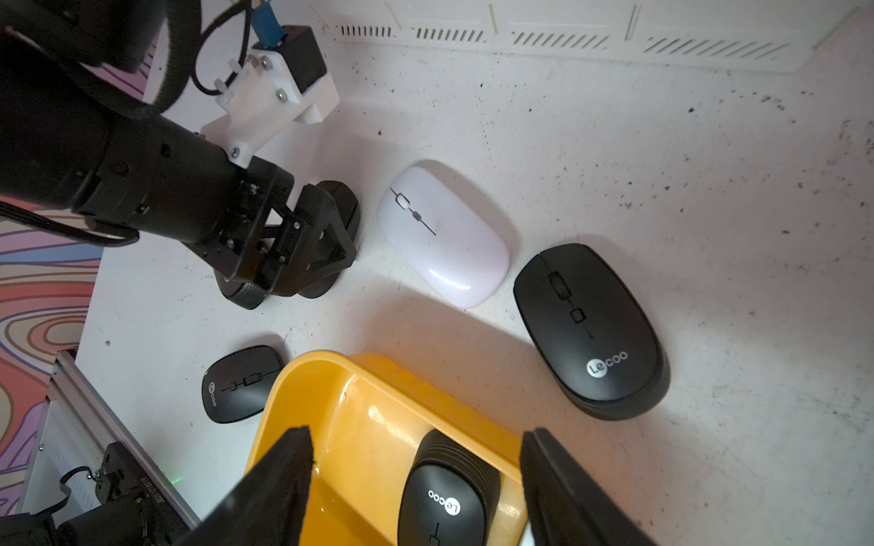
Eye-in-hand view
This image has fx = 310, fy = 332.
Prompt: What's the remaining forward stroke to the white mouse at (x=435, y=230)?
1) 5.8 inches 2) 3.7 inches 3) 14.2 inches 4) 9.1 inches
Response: 1

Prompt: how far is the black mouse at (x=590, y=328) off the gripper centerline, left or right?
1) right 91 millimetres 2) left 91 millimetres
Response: 1

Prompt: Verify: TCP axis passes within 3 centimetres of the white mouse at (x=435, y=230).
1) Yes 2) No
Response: 1

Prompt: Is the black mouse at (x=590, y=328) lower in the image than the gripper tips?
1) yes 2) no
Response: 2

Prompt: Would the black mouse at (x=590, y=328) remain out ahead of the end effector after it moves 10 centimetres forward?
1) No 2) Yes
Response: 1

